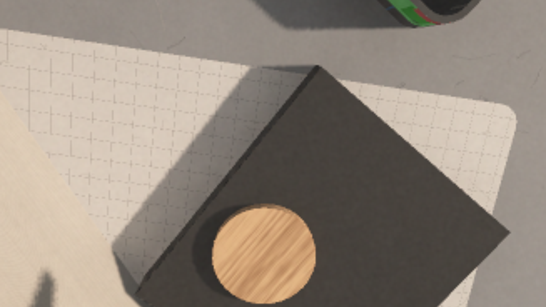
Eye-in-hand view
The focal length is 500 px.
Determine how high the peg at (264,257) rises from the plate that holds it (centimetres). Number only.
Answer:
0.6
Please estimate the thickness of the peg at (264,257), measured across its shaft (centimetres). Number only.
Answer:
4.6
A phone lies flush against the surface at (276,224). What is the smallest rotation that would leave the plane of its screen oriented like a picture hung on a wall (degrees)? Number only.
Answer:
90
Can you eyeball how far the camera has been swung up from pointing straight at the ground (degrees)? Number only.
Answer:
11
